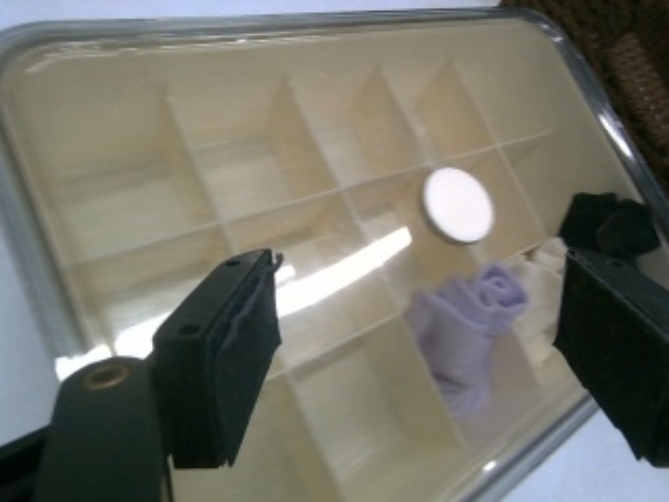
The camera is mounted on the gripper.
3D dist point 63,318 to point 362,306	13.0 cm
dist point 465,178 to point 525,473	12.3 cm
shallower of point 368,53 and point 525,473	point 525,473
